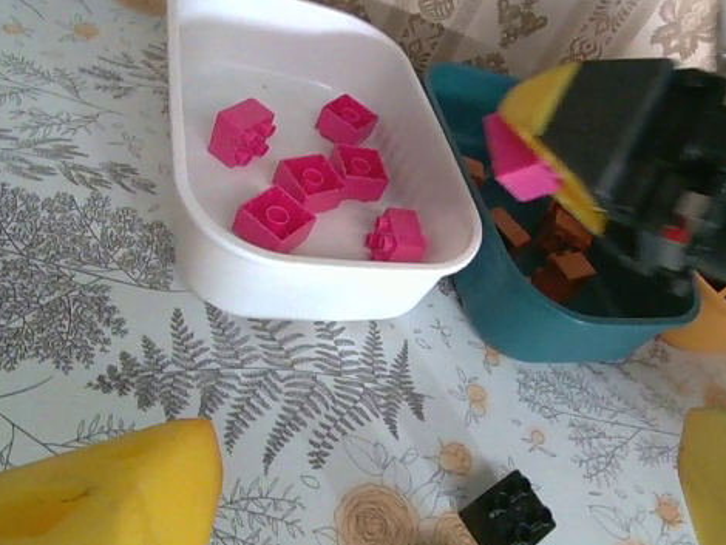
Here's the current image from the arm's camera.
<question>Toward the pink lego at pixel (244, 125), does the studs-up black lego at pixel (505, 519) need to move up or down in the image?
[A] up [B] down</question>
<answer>[A] up</answer>
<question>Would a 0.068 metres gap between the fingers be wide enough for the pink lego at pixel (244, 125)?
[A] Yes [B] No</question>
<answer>[A] Yes</answer>
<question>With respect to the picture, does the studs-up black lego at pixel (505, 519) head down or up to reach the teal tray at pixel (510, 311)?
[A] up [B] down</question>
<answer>[A] up</answer>
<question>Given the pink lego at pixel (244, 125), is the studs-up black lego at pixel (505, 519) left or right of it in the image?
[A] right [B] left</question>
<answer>[A] right</answer>
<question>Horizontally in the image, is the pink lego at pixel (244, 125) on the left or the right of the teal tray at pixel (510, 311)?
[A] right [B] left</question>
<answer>[B] left</answer>
